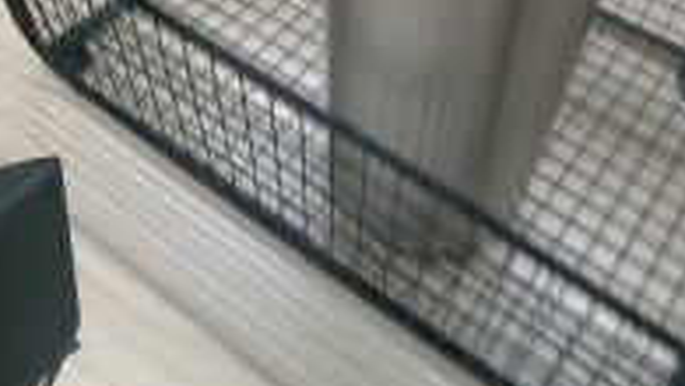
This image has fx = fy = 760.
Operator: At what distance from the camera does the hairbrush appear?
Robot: I can't tell, because I don't see any hairbrush.
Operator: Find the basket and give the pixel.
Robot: (159,103)
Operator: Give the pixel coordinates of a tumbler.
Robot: (458,43)
